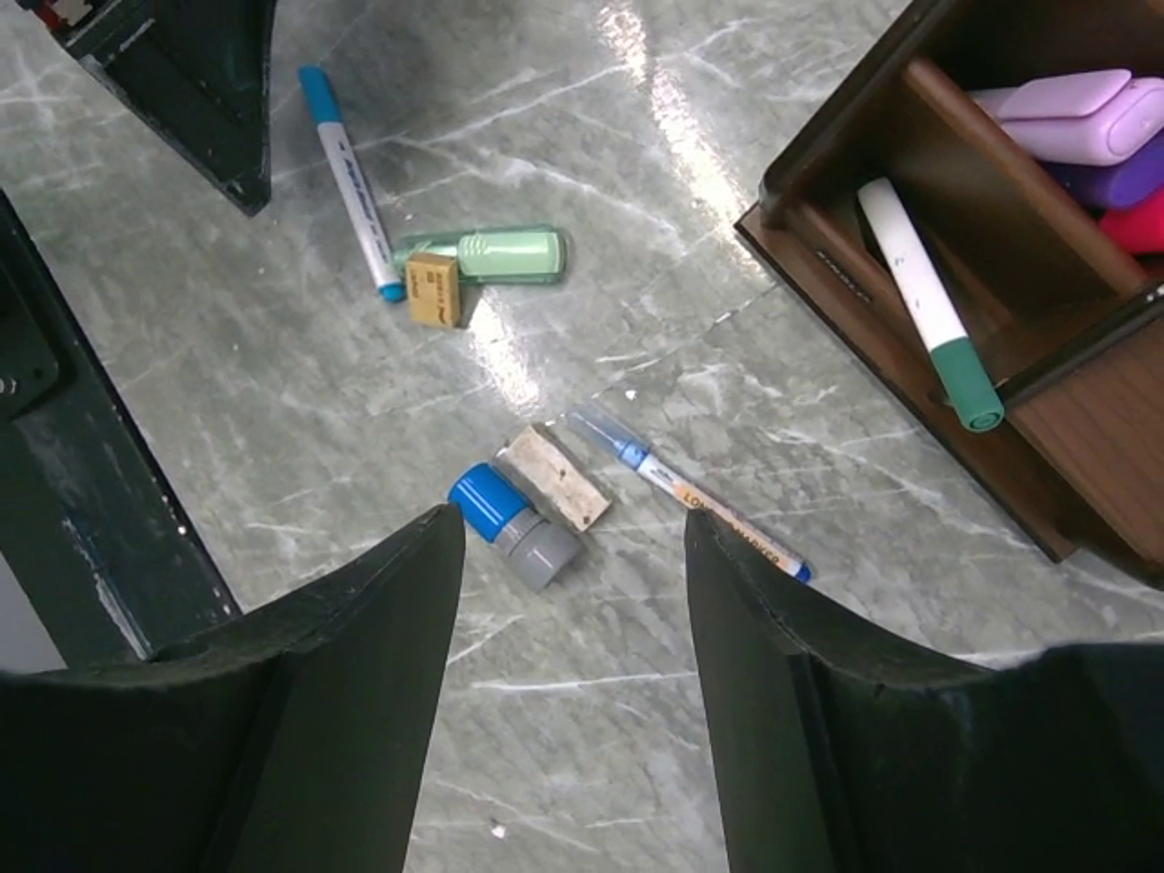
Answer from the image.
To set a cup down as far from the organiser at x=1057, y=308 as possible, which side of the image should it go on, left or right? left
Which side of the tan eraser at x=535, y=459 needs a block so the pen at x=313, y=80 can't slide sideways into it, left or right, from the camera's view? left
